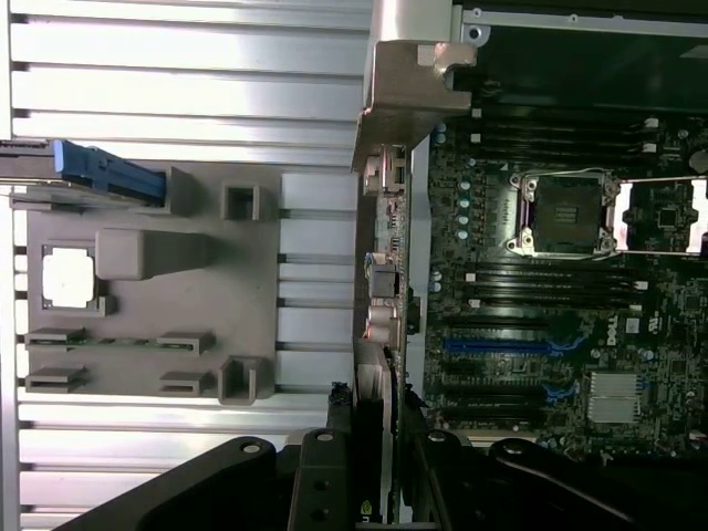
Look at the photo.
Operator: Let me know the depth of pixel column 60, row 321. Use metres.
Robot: 0.379 m
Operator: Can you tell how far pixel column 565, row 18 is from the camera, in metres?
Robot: 0.219 m
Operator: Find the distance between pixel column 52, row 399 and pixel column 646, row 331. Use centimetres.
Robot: 54.0 cm
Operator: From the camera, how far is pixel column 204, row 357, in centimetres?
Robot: 38.9 cm
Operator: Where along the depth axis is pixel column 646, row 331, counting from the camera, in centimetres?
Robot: 38.3 cm
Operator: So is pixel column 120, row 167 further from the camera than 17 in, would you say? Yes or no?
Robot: no
